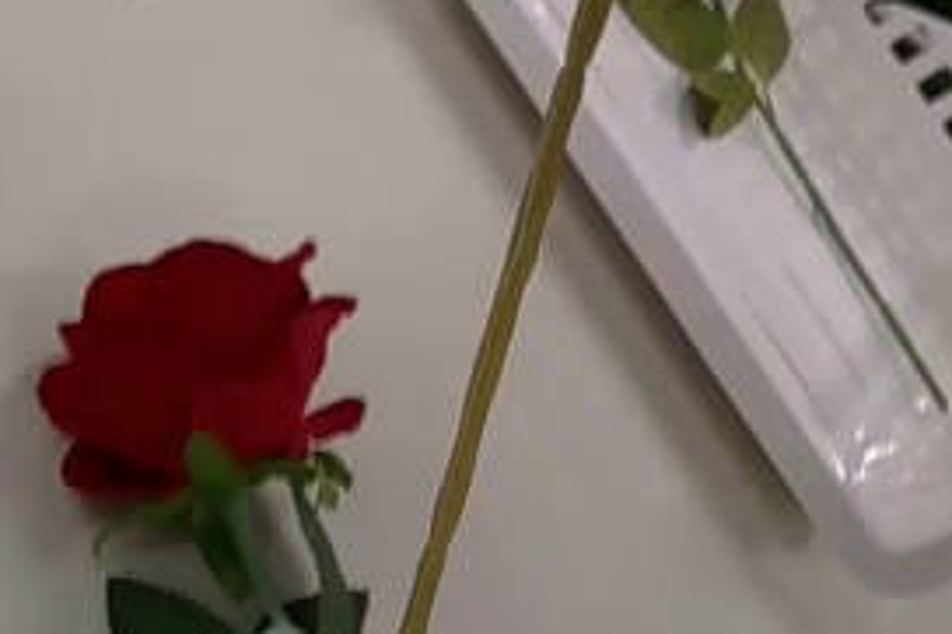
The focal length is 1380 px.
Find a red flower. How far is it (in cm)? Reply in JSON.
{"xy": [246, 352], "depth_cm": 35.7}
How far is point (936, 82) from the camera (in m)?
0.717
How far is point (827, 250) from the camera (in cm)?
69.0
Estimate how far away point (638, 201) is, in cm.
55.0
